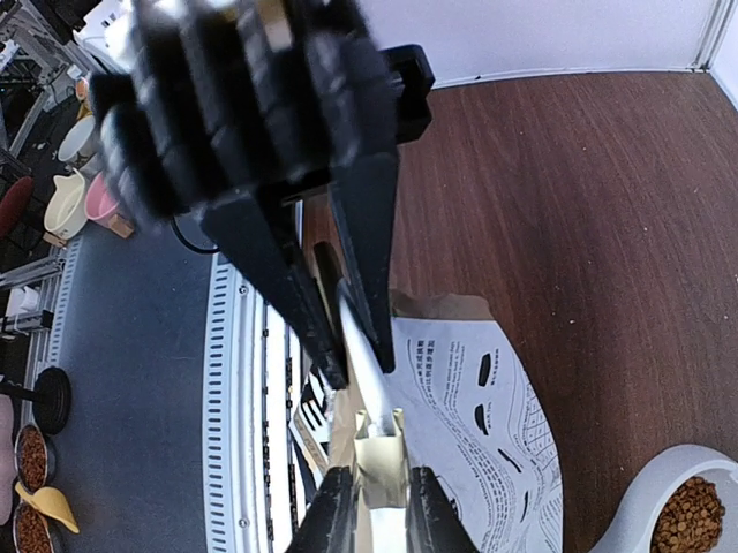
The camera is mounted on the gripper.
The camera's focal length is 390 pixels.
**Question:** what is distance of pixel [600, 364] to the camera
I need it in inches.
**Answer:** 13.4

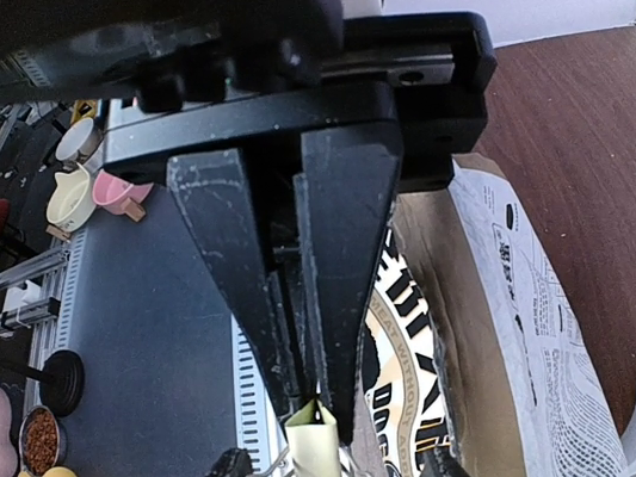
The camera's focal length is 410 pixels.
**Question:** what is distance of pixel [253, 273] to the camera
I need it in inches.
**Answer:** 3.4

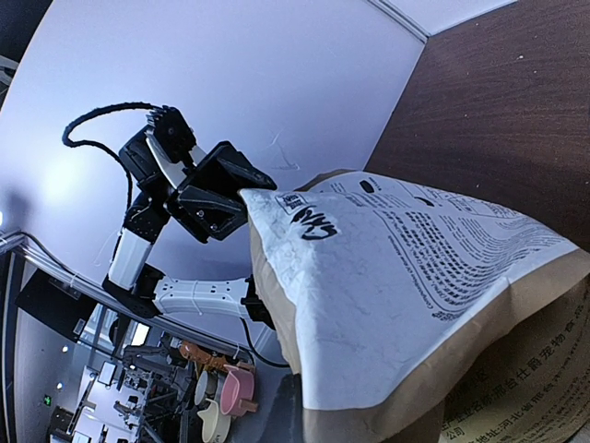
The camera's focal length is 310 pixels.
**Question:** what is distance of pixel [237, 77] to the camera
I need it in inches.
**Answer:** 26.4

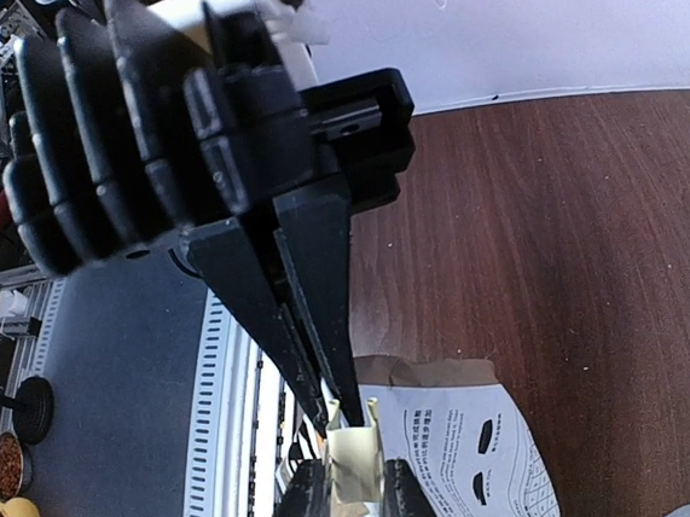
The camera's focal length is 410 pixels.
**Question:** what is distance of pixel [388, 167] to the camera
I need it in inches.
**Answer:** 5.4

